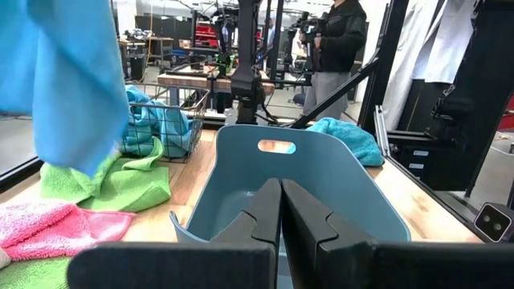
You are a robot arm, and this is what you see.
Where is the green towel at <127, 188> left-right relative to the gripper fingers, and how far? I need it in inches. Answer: left 8.8 inches
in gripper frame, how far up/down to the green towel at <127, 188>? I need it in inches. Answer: down 6.0 inches
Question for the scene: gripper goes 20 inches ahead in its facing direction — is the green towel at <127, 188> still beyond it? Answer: no
